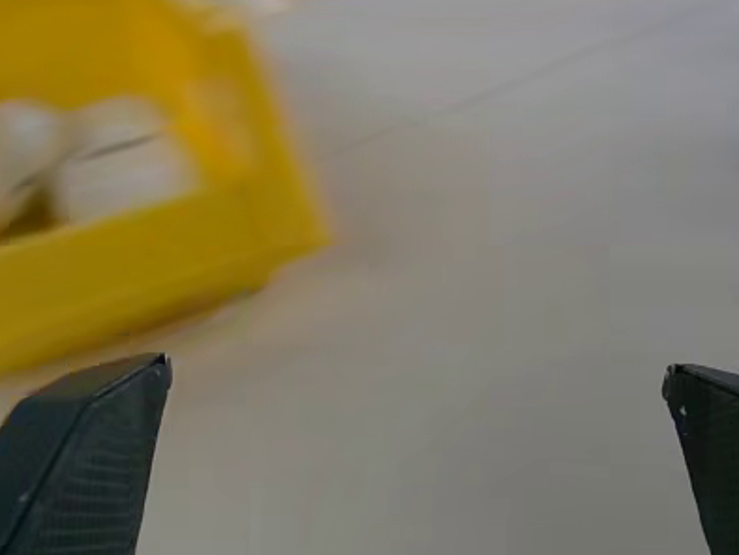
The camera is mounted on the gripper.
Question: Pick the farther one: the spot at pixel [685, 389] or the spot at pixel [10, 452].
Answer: That's the spot at pixel [685, 389].

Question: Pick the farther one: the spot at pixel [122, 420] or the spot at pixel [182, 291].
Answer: That's the spot at pixel [182, 291].

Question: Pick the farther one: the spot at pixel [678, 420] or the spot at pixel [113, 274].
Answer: That's the spot at pixel [113, 274].

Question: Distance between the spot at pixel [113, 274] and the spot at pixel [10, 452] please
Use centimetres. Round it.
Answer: That's roughly 12 centimetres.

